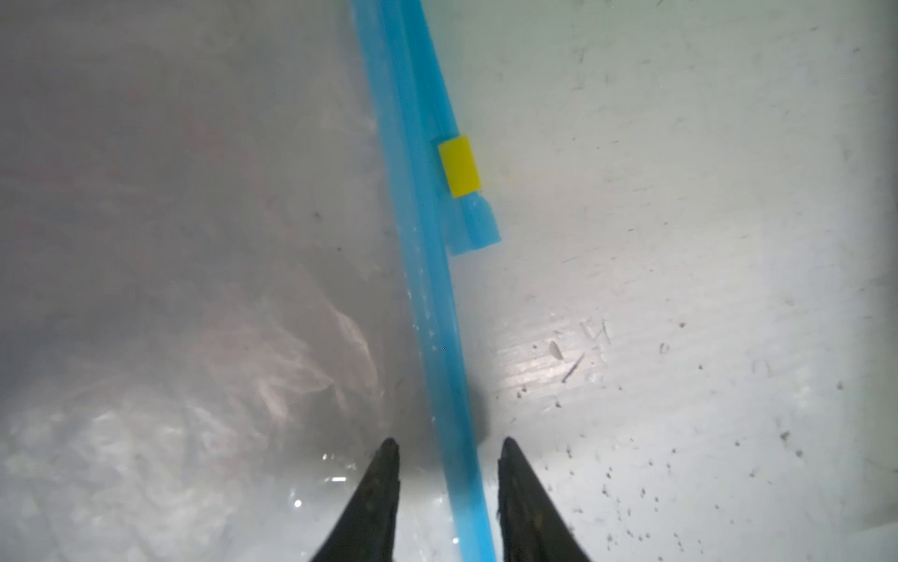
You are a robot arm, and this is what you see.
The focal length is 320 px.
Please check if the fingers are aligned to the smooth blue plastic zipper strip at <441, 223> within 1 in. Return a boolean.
false

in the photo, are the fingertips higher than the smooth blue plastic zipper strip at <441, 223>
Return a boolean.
False.

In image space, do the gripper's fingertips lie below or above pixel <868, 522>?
In the shot, the gripper's fingertips are above pixel <868, 522>.

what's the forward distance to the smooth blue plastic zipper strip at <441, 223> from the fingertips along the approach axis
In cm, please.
Something like 2.7 cm.

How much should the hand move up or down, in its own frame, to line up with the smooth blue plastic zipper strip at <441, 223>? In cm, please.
It's 5.9 cm up in the gripper's frame.

